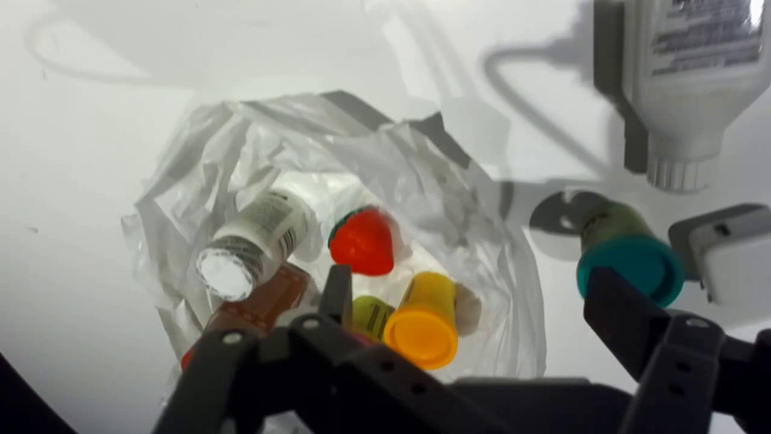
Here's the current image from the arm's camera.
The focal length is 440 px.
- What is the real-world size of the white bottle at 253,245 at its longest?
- 8.9 centimetres
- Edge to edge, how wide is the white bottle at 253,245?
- 4.2 centimetres
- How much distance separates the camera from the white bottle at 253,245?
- 27.6 centimetres
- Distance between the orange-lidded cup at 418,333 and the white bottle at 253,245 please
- 12.4 centimetres
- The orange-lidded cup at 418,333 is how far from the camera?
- 29.9 centimetres
